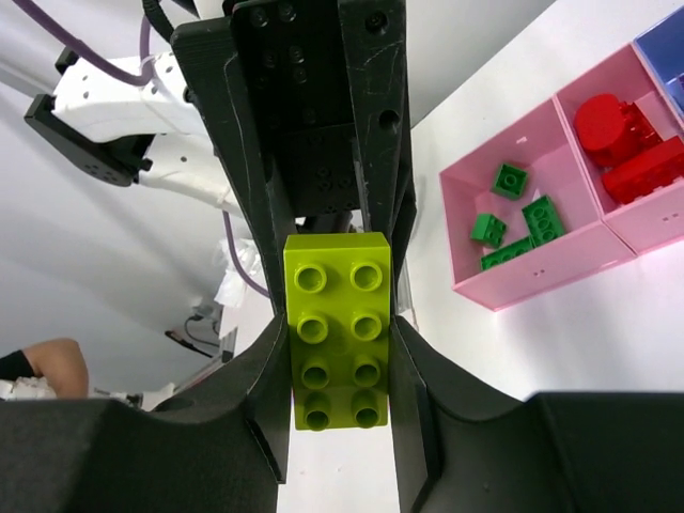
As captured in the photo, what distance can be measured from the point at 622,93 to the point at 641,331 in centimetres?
23.9

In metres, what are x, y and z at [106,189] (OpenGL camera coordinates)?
(-0.586, 0.174, -1.003)

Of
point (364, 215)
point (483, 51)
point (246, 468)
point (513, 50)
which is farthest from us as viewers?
point (483, 51)

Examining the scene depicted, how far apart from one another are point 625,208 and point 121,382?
198.8 cm

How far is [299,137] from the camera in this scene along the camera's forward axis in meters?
0.18

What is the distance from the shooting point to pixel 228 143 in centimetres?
15.8

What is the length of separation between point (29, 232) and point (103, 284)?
261 mm

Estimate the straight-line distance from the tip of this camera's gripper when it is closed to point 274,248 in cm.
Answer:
3.9

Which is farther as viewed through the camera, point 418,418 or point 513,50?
point 513,50

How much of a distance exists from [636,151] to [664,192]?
9.5 cm

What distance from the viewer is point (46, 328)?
143.6 cm

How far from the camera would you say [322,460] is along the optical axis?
57.7 cm

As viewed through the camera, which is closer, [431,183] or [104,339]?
[431,183]

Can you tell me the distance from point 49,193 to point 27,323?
2.172ft

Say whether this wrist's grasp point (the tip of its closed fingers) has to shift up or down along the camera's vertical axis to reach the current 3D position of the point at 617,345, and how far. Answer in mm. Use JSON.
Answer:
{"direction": "down", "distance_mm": 50}

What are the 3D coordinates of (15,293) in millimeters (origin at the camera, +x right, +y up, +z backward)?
(-1025, -97, -1275)

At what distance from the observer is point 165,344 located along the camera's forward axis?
1594 mm

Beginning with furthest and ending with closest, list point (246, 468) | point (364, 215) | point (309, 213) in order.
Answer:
point (309, 213)
point (364, 215)
point (246, 468)

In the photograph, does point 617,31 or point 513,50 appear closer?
point 617,31

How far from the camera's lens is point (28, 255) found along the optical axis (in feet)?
3.79

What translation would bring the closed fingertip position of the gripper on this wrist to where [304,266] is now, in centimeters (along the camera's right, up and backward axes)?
(-1.0, 2.0, 2.8)

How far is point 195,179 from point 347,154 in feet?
1.09

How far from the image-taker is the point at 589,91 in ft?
1.36

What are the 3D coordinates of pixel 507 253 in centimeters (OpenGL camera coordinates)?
(17.2, 0.9, -46.0)

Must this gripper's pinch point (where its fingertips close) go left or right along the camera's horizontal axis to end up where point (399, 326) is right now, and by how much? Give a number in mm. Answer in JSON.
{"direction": "right", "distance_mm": 18}

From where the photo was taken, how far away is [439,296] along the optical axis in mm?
534

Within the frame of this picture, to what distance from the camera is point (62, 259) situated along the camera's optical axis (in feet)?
3.86
